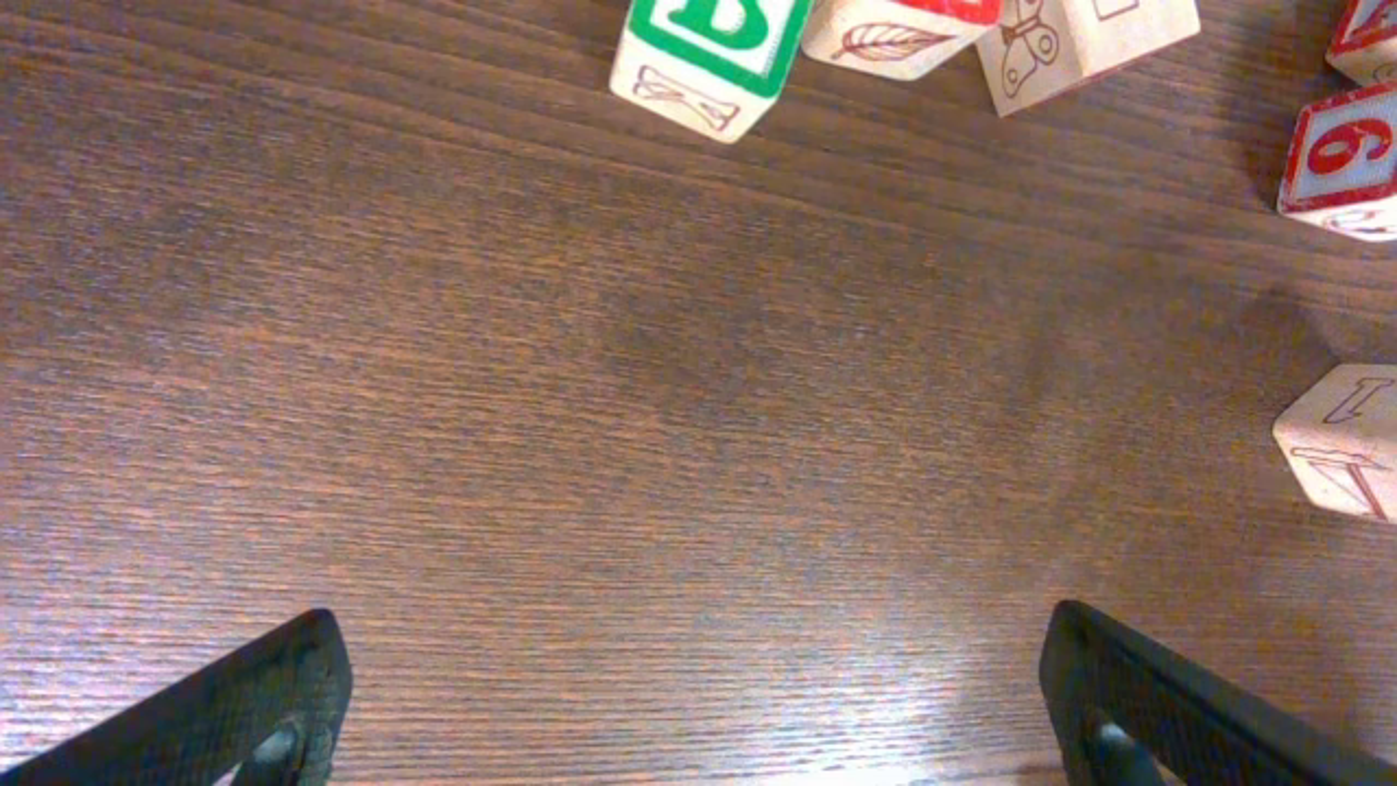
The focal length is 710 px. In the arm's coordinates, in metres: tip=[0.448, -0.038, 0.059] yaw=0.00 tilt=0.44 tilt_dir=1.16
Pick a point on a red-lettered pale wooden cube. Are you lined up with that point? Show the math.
Red-lettered pale wooden cube: pixel (1341, 164)
Where the gripper would land: (641, 527)
Gap right in the picture ≈ 0.170 m
Gap up in the picture ≈ 0.089 m
Picture right, in the arm's axes = (cos(yaw), sin(yaw)) = (cos(0.00), sin(0.00)) = (1.000, 0.000)
Picture up, in the arm's axes = (-sin(yaw), cos(yaw)) = (0.000, 1.000)
Move = gap right * picture right + gap up * picture up = 0.170 * (1.000, 0.000) + 0.089 * (0.000, 1.000) = (0.170, 0.089) m
New position = tip + move = (0.448, -0.038) + (0.170, 0.089) = (0.618, 0.051) m
Distance to move = sqrt(0.170^2 + 0.089^2) = 0.192 m
Lined up (within 0.02 m)? 0.192 >= 0.02, so no
